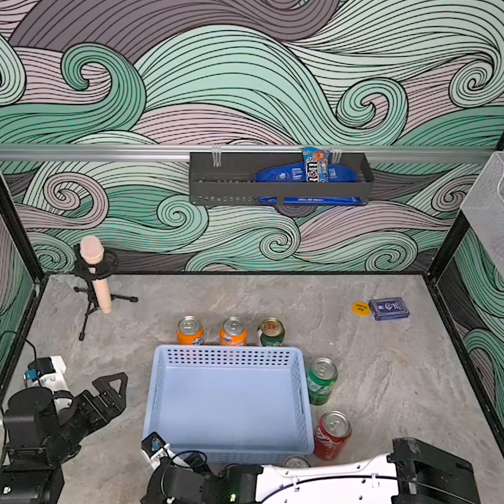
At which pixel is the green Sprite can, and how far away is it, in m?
(322, 377), 0.890 m
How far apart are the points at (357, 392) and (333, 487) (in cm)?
54.1
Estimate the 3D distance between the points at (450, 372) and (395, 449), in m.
0.67
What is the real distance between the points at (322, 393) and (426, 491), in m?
0.43
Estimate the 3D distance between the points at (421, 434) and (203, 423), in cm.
48.1
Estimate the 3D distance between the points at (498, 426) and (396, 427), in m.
0.27
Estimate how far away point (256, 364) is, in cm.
101.4
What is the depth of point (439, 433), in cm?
92.3
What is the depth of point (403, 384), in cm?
100.9
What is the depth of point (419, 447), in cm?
45.9
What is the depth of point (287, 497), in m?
0.51
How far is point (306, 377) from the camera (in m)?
0.92
